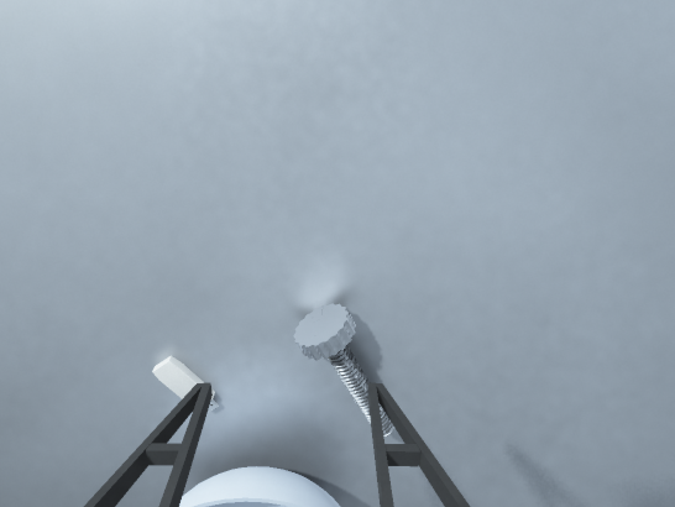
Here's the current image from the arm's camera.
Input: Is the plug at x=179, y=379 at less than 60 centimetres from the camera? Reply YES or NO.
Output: YES.
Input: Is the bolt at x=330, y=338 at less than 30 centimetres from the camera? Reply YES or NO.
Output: YES.
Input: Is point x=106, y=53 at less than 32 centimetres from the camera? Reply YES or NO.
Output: YES.
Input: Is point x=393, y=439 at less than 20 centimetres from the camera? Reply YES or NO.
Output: NO.
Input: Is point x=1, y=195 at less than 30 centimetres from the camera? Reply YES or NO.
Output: YES.
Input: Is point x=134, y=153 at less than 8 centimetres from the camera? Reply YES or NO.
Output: NO.
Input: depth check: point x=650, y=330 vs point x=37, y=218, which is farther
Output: Point x=650, y=330.
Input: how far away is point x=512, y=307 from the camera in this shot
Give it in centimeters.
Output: 23.3 centimetres.
